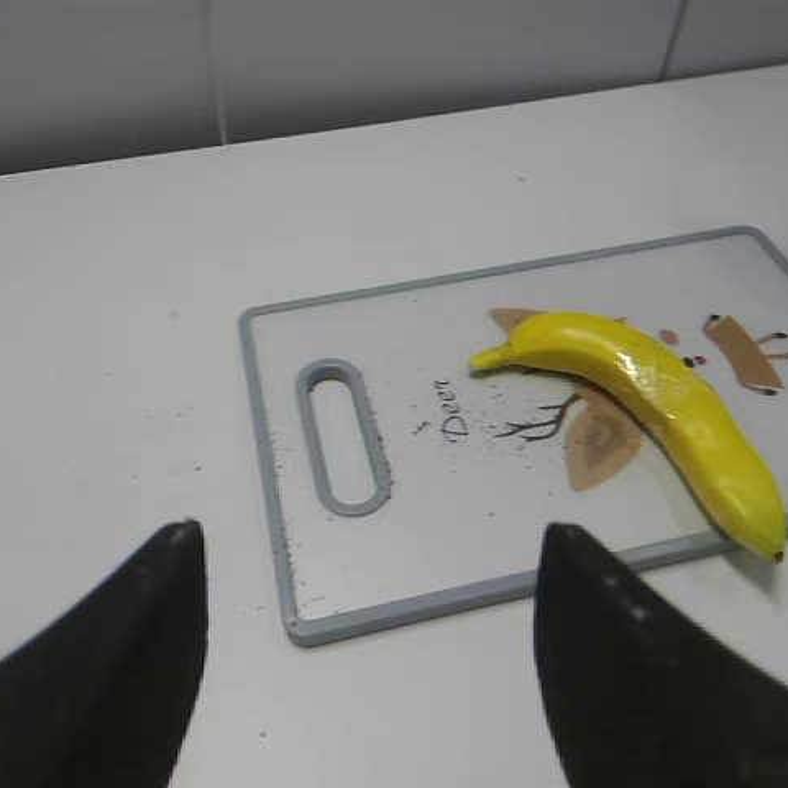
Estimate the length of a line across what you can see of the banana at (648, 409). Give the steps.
Real size: about 16.0 cm
Endpoints: (518, 325), (780, 495)
Apparent size = sqrt((780 - 518)^2 + (495 - 325)^2) = 312 px
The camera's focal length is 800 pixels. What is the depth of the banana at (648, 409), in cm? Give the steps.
Depth = focal length * real size / apparent size = 800 * 16.0 / 312 = 41.0 cm
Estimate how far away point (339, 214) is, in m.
0.59
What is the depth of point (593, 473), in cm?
42.6
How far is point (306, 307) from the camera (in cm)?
51.7
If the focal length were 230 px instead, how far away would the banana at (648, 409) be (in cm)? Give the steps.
Depth = focal length * real size / apparent size = 230 * 16.0 / 312 = 11.8 cm
